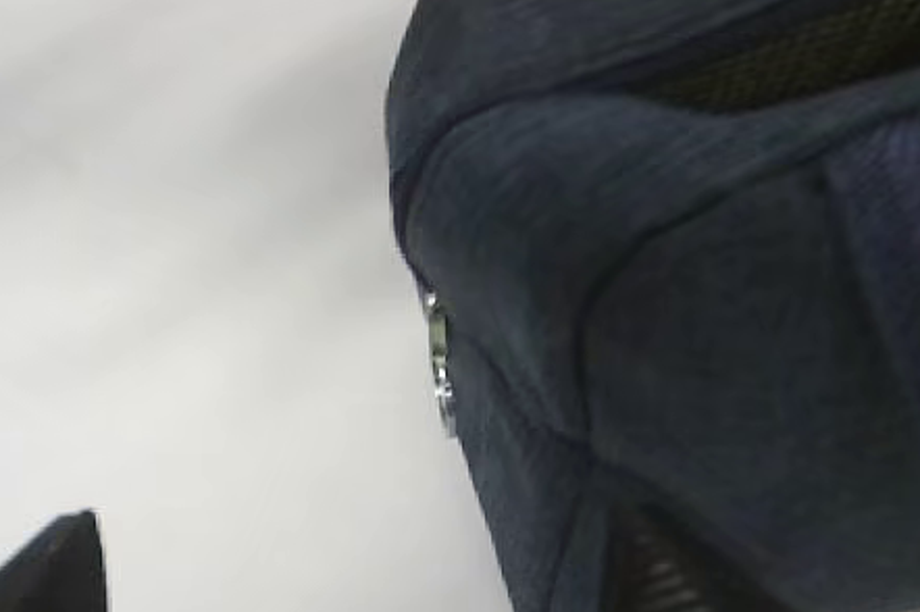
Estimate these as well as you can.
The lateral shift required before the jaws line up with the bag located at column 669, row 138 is 0.05 m right.
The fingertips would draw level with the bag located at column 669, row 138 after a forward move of 0.07 m.
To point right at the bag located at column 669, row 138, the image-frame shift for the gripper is up.
